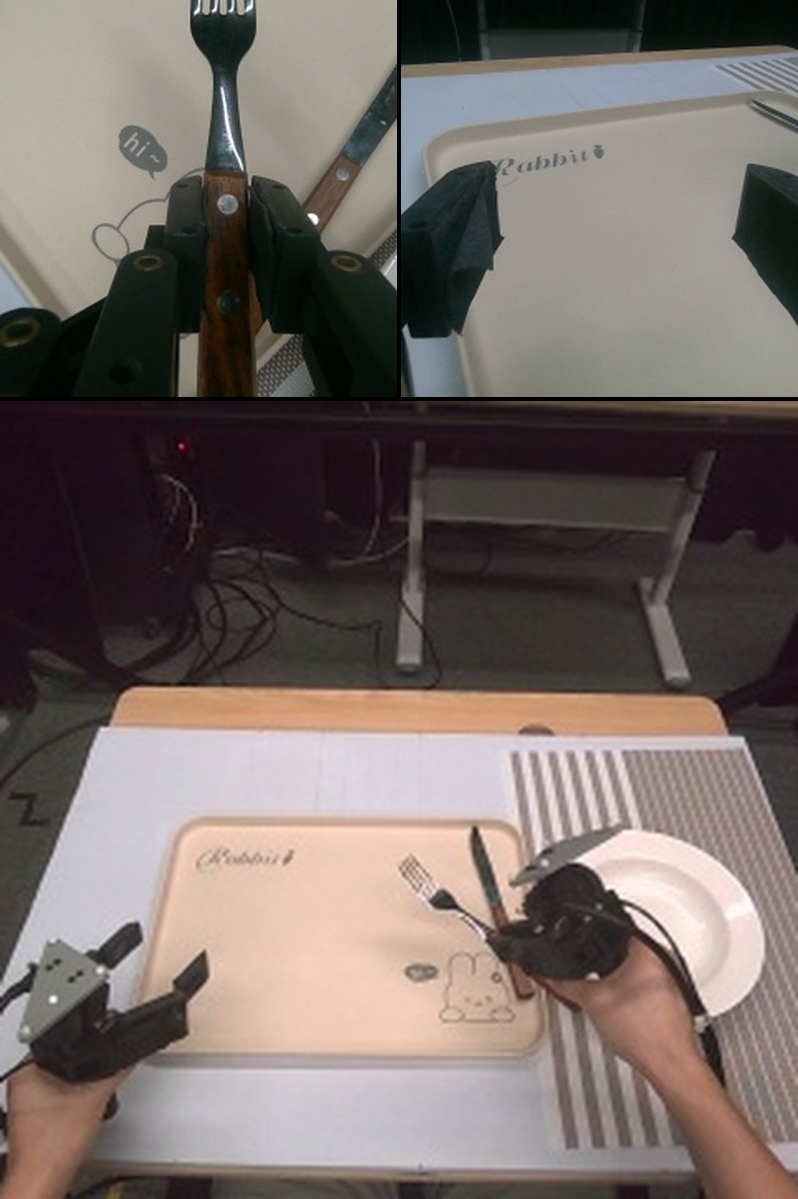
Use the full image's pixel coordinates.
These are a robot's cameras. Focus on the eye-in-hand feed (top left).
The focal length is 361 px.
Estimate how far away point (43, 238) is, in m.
0.18
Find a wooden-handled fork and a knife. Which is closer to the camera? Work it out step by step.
Wooden-handled fork: at (225, 106), depth ~ 10.0 cm
Knife: at (378, 125), depth ~ 17.9 cm
Compare the depths: 10.0 < 17.9
Answer: wooden-handled fork
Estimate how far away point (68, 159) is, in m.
0.19
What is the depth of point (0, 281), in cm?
17.7
